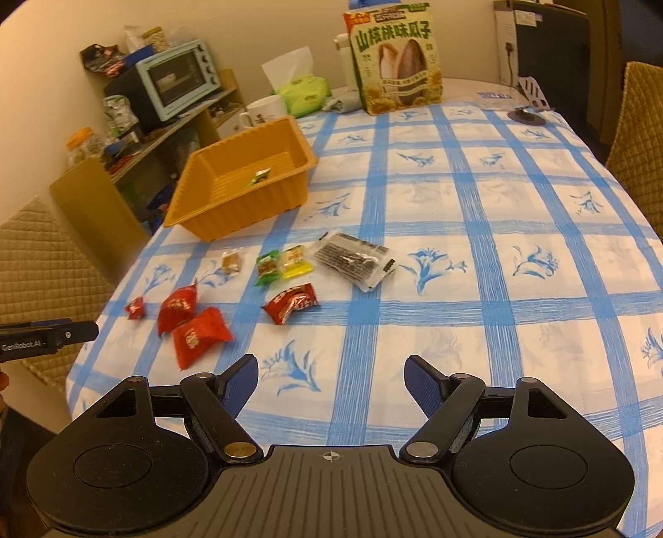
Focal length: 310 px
Is the surface at column 500, row 248 at a shallower depth than the surface at column 189, row 112? (Y/N)
Y
Determine whether the surface at column 284, row 99 or the surface at column 535, row 406 is closer to the camera.
In the depth comparison of the surface at column 284, row 99 and the surface at column 535, row 406, the closer one is the surface at column 535, row 406.
What's the distance from my viewpoint to the surface at column 484, row 282? [mm]
Measured from the camera, the surface at column 484, row 282 is 266 mm away.
From where this photo was taken, how far away is the surface at column 147, row 392? [mm]
The camera depth at the surface at column 147, row 392 is 73 mm.
